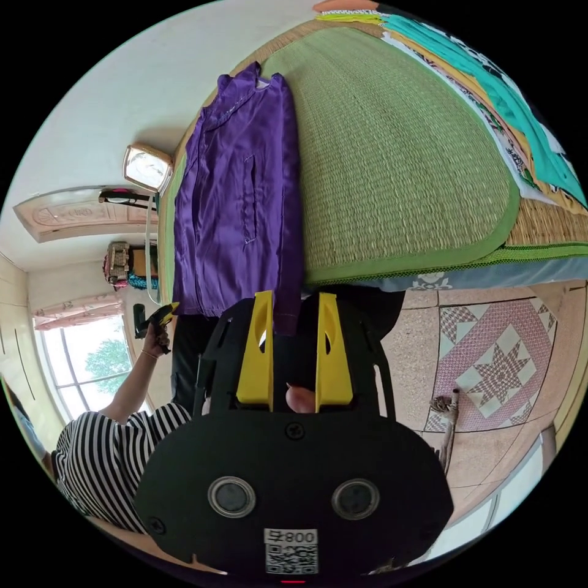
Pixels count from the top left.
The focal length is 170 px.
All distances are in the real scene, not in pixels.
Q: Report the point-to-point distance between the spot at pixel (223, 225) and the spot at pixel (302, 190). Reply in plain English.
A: approx 6.8 in
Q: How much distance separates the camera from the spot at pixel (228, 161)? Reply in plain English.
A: Somewhere near 10.3 in.
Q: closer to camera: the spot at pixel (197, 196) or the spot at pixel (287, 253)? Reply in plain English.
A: Going with the spot at pixel (287, 253).
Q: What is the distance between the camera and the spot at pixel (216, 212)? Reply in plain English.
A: It's 11.6 in away.
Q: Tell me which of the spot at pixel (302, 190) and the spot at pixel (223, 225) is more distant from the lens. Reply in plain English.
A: Farther: the spot at pixel (223, 225)
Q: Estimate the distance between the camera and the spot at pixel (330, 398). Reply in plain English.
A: Somewhere near 2.4 in.
